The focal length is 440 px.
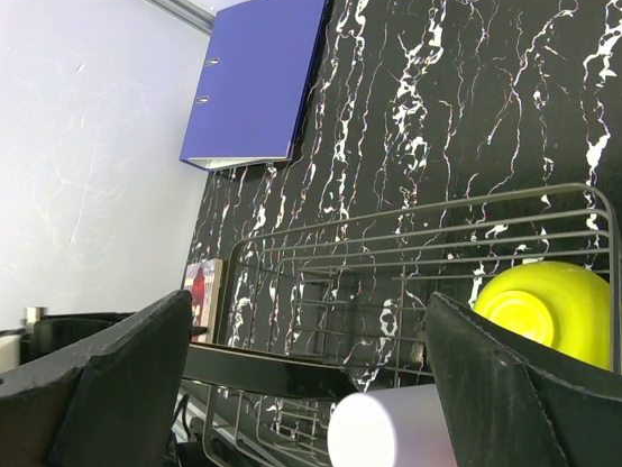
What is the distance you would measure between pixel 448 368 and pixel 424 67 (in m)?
0.487

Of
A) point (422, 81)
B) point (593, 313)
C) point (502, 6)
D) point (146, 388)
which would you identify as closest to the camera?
point (146, 388)

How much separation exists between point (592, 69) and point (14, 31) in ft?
2.709

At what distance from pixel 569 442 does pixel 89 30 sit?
92.9 cm

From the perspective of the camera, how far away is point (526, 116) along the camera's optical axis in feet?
1.376

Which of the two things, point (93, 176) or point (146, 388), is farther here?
point (93, 176)

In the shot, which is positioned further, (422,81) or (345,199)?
(345,199)

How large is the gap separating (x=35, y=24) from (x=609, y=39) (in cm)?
82.4

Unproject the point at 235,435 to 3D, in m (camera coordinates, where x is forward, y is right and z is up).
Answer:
(0.621, -0.109, -0.289)

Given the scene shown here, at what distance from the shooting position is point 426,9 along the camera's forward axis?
55.4cm

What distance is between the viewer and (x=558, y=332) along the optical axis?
0.278m

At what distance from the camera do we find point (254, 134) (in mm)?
745

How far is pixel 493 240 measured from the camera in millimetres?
410

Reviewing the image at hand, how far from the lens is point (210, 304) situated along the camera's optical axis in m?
0.764

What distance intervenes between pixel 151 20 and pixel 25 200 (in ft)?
1.354

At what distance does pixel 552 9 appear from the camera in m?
0.425

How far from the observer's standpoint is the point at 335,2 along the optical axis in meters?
0.715

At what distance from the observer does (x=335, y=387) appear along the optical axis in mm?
335

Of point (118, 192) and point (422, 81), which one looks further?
point (118, 192)

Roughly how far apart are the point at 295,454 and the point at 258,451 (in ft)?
0.238

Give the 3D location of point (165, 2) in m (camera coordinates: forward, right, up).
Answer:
(0.853, -0.283, 0.448)

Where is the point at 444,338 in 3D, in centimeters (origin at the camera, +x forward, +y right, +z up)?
(12.3, 3.7, -3.0)

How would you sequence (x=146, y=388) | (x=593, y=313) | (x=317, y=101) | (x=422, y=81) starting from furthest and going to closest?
(x=317, y=101) → (x=422, y=81) → (x=593, y=313) → (x=146, y=388)
